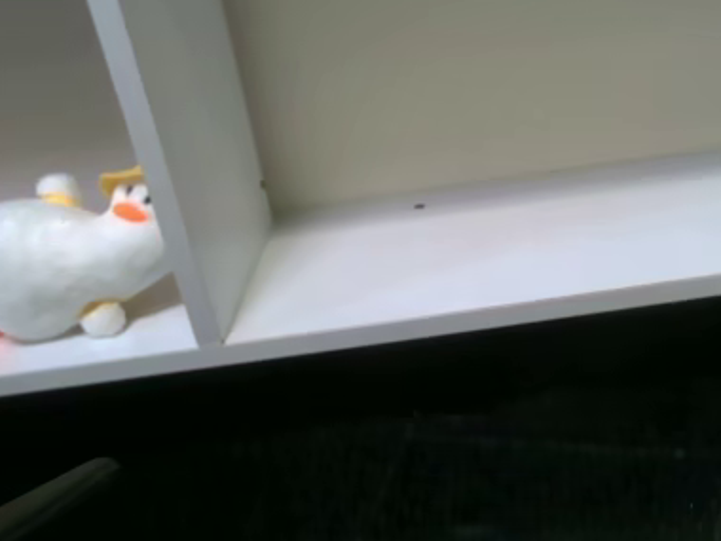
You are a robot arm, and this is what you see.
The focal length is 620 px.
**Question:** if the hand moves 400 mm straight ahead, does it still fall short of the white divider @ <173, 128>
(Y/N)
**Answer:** N

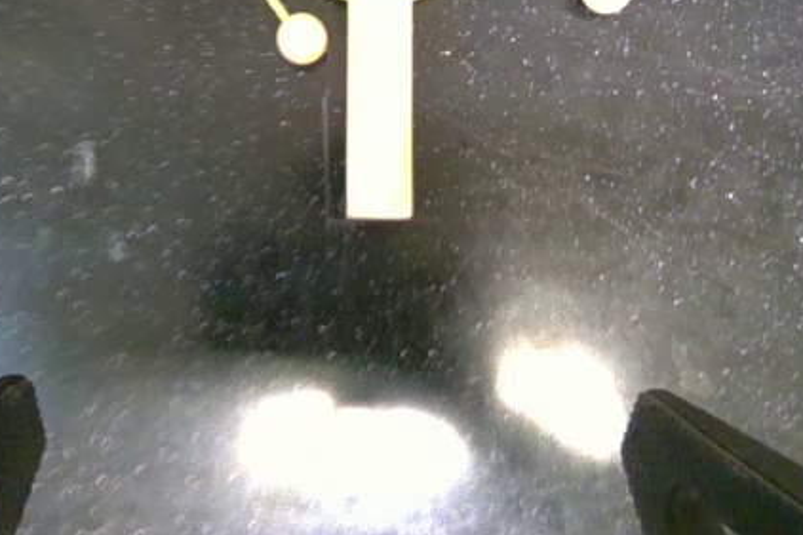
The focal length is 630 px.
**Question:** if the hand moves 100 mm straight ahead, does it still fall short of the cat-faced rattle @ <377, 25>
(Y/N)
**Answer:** N

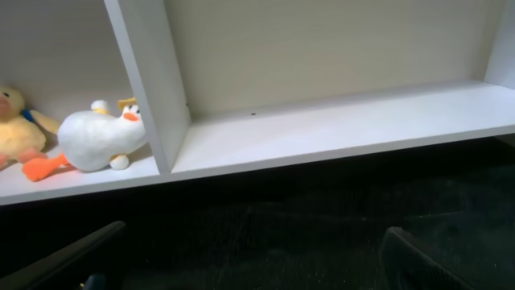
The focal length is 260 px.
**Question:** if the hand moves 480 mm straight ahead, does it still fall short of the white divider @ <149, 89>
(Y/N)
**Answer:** N

